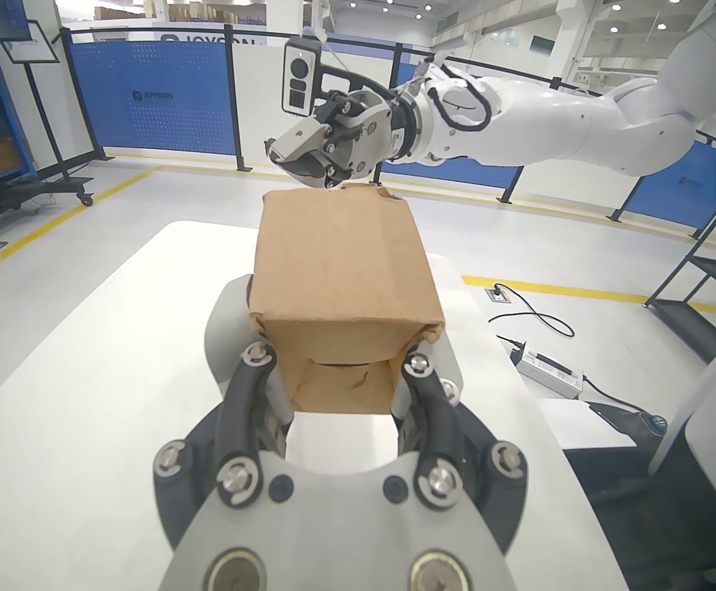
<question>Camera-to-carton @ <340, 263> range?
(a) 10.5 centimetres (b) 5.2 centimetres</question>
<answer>a</answer>
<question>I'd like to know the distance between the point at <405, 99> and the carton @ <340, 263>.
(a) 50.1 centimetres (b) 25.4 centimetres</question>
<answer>b</answer>
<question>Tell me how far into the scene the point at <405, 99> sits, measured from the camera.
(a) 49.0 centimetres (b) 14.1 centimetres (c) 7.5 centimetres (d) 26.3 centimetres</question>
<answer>d</answer>
